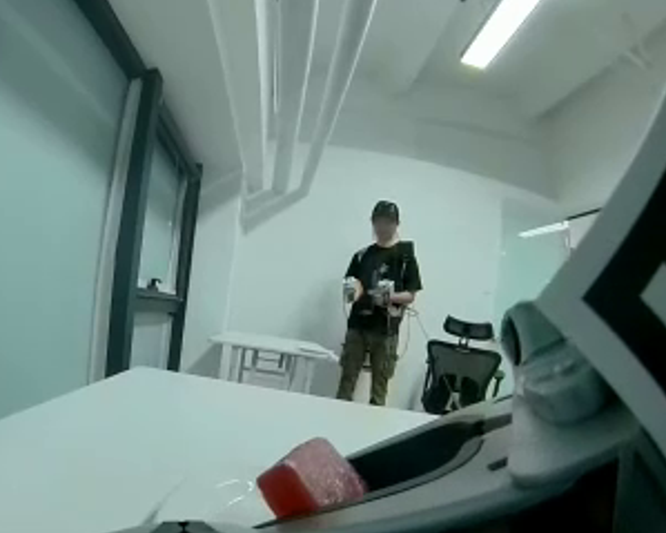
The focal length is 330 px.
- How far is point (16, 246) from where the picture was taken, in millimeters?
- 561 mm
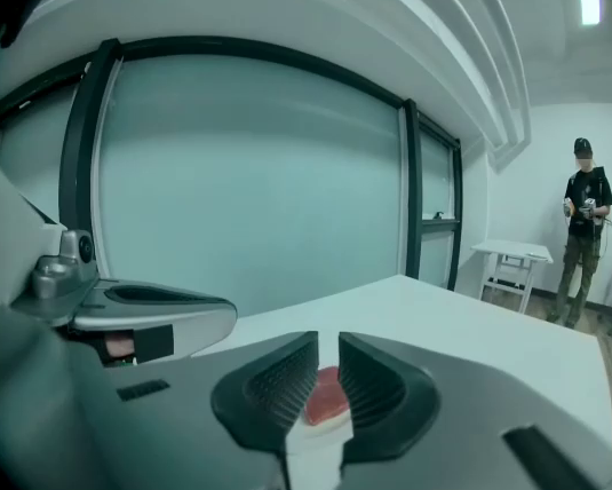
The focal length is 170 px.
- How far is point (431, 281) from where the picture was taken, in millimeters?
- 1460 mm
